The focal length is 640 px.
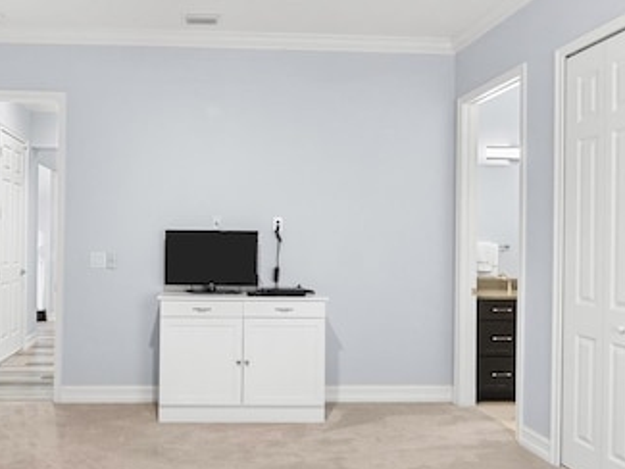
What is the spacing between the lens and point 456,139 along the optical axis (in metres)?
5.40

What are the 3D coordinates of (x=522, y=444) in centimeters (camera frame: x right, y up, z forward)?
(130, -134, 430)

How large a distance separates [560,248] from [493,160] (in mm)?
2582

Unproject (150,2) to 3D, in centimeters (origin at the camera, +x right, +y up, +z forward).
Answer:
(-110, 157, 428)

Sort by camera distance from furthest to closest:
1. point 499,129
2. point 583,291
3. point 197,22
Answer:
point 499,129
point 197,22
point 583,291

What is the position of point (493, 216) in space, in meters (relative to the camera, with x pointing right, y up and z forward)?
(1.69, 0.17, 6.46)

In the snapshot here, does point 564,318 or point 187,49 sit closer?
point 564,318

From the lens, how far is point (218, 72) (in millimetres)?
5084

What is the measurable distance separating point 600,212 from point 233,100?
9.10ft

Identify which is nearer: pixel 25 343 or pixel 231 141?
pixel 231 141

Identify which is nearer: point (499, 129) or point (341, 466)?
point (341, 466)

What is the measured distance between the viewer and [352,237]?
530 centimetres

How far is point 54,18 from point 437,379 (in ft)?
13.4

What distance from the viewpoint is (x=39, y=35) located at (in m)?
4.77

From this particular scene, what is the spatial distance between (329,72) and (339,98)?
9.0 inches

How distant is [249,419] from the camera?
14.9 feet

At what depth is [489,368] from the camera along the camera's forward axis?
5459 millimetres

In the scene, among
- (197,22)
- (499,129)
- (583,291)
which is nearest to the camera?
(583,291)

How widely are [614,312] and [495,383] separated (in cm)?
216

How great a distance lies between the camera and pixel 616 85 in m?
3.46

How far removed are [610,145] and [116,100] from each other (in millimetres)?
3406

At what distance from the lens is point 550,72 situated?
404 centimetres

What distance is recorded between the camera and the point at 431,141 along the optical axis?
17.8 ft
